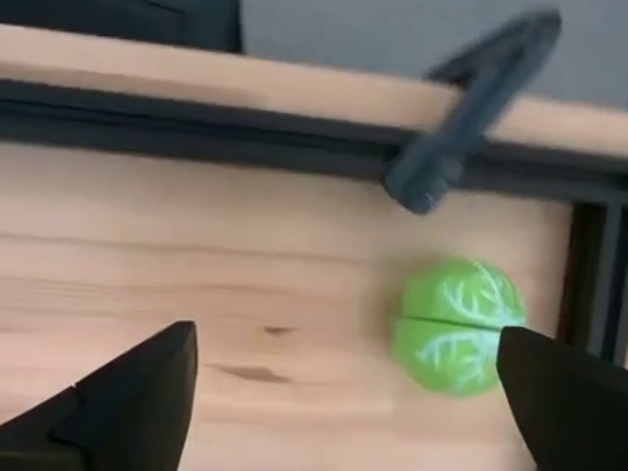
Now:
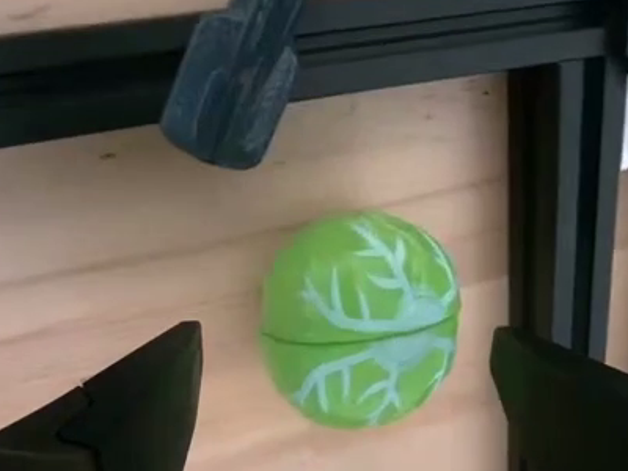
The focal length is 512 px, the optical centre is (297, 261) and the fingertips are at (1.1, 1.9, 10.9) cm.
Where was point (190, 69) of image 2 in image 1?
[412, 154]
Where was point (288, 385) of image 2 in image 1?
[415, 345]
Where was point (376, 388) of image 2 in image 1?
[471, 357]
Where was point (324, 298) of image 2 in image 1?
[452, 293]
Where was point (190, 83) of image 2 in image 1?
[410, 161]
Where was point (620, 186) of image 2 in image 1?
out of view
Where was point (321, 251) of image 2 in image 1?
[454, 270]
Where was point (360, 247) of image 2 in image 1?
[478, 272]
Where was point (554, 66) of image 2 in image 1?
[604, 205]
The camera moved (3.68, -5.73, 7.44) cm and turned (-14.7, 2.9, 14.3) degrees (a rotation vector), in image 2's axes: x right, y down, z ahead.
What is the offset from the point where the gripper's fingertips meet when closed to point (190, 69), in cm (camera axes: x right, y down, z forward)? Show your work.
Match in image 1: (412, 154)
Lens distortion: small
Without the rotation = (412, 154) rotated by (14.7, -2.9, -14.3) degrees = (345, -17)
Disparity in x = 345 − 190 = 155 px
Pixels from centre = 345 − 297 = 48 px
Depth = (focal length × move right − pixels from centre × move ahead) / disparity = (512 × 3.68 − 48 × 7.44) / 155 = (1884.16 − 357.12) / 155 = 1527.04 / 155 = 9.9 cm
Right of the camera = (x − centre x) × depth / focal length = (190 − 297) × 9.9 / 512 = -2.1 cm
Down from the camera = (y − centre y) × depth / focal length = (69 − 261) × 9.9 / 512 = -3.7 cm
Offset = (right, down, depth) − fingertips = (-2.1, -3.7, 9.9) − (1.1, 1.9, 10.9) = (-3.2, -5.6, -1.0) cm
Is that point where the fingertips would close? no
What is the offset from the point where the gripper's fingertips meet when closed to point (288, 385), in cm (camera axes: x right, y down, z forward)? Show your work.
Match in image 1: (415, 345)
Lens distortion: small
Without the rotation = (415, 345) rotated by (14.7, -2.9, -14.3) degrees = (388, 186)
Disparity in y = 186 − 385 = -199 px
Pixels from centre = 186 − 261 = -75 px
Depth = (focal length × move down − pixels from centre × move ahead) / disparity = (512 × (-5.73) − (-75) × 7.44) / (-199) = (-2933.76 − (-558)) / (-199) = -2375.76 / (-199) = 11.9 cm
Right of the camera = (x − centre x) × depth / focal length = (288 − 297) × 11.9 / 512 = -0.2 cm
Down from the camera = (y − centre y) × depth / focal length = (385 − 261) × 11.9 / 512 = 2.9 cm
Offset = (right, down, depth) − fingertips = (-0.2, 2.9, 11.9) − (1.1, 1.9, 10.9) = (-1.3, 1.0, 1.0) cm
Is that point where the fingertips would close? maybe
